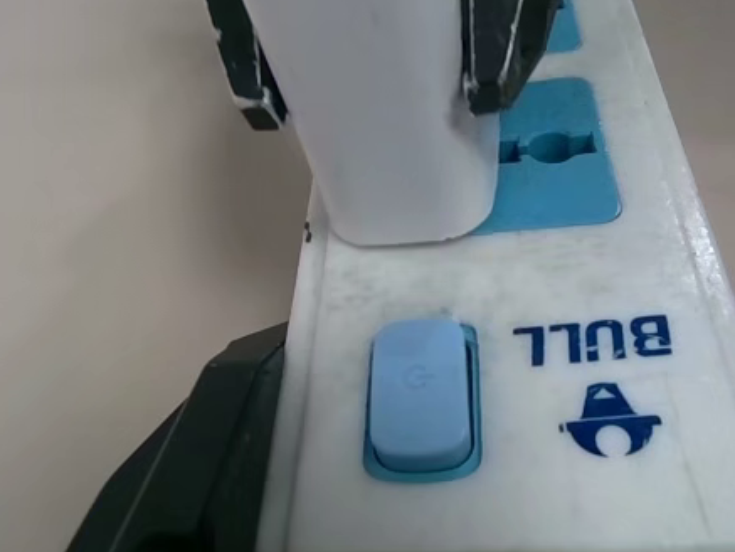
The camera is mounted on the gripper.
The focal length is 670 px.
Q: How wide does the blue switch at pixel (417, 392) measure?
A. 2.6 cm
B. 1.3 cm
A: B. 1.3 cm
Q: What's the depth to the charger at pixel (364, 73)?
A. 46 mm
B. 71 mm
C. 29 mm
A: B. 71 mm
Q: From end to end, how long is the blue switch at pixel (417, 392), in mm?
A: 19 mm
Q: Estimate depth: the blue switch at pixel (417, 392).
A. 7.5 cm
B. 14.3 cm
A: A. 7.5 cm
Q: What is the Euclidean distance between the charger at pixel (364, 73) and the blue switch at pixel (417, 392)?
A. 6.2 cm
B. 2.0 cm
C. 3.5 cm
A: C. 3.5 cm
